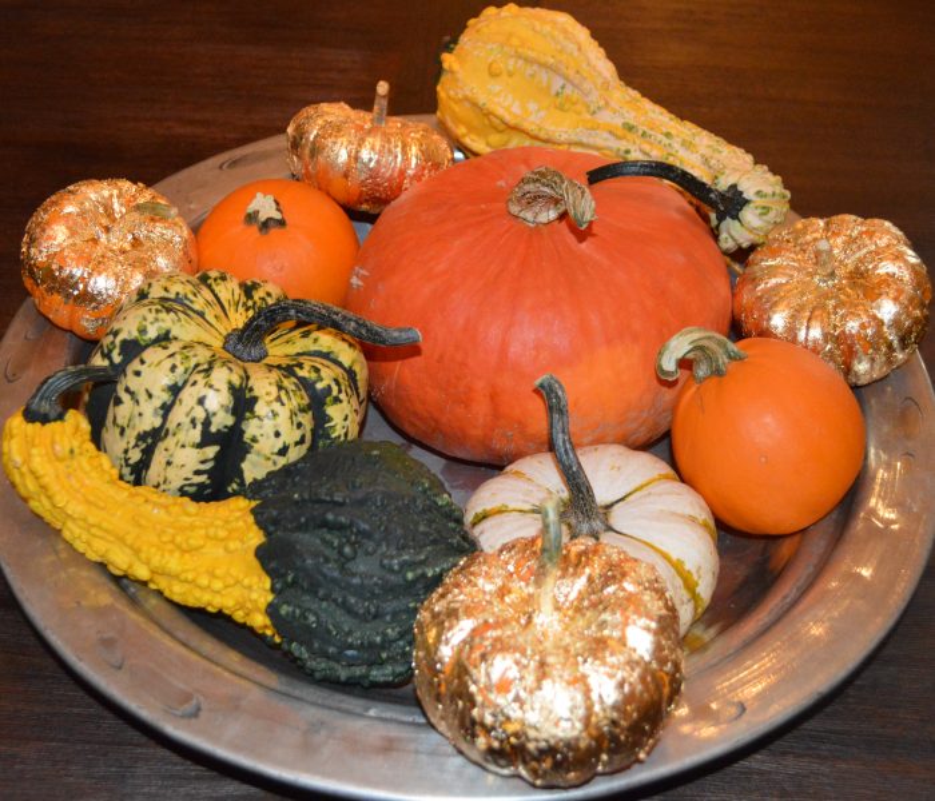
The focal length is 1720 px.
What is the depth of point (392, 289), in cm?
71.5
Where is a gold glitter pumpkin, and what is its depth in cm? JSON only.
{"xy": [550, 658], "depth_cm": 57.0}
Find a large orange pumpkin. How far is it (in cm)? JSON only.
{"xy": [534, 305], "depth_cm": 69.2}
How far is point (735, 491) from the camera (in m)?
0.683
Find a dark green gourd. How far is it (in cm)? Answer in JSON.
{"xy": [354, 556], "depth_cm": 62.4}
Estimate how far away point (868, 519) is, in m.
0.690
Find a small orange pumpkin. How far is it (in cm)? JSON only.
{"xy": [762, 430], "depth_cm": 67.4}
